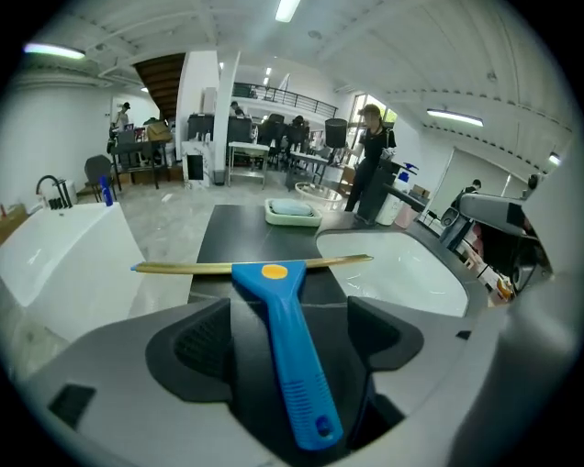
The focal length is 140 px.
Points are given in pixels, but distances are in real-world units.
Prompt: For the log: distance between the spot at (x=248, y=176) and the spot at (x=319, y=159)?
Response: about 180 cm

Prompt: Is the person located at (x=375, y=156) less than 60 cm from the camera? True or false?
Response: false

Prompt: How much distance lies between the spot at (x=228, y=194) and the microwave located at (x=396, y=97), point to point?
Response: I can't see the microwave here.

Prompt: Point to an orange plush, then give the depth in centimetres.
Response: I'd need a view that shows the orange plush, and this one doesn't.

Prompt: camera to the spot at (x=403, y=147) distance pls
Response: about 367 cm

